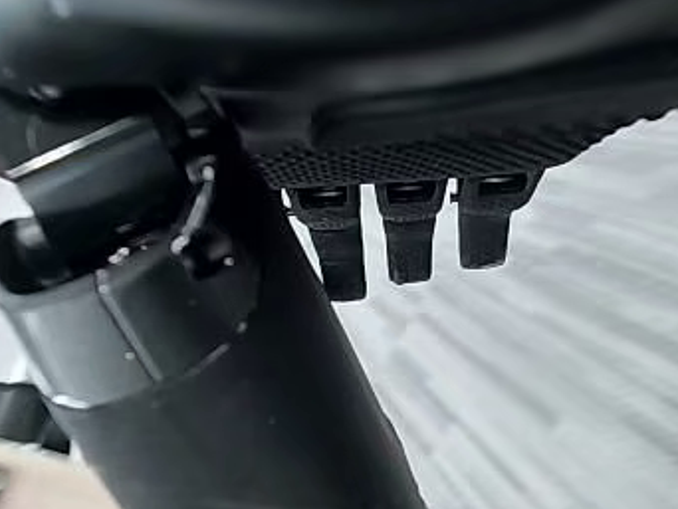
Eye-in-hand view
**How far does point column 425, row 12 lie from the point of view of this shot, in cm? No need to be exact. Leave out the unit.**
5

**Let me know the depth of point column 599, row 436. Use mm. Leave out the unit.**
888

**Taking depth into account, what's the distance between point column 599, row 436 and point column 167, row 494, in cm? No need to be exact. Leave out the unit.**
96

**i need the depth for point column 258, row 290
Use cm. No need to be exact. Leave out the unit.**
6

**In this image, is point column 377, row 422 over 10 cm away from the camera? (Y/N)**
N

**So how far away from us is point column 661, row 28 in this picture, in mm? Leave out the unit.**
51

